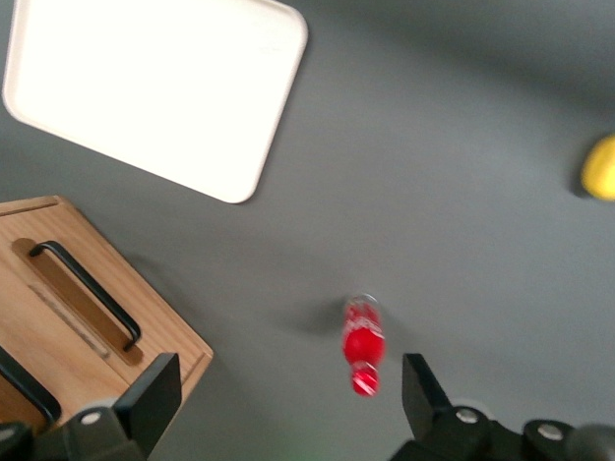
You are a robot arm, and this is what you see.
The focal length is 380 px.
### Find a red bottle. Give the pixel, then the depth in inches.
[362, 344], 18 in

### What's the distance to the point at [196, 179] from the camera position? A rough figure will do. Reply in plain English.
The camera sees the point at [196, 179] at a depth of 22 in.

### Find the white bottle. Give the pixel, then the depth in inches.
I can't tell, because I don't see any white bottle.

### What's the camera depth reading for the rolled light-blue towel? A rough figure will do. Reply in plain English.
I'd need a view that shows the rolled light-blue towel, and this one doesn't.

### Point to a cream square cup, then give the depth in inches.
I'd need a view that shows the cream square cup, and this one doesn't.

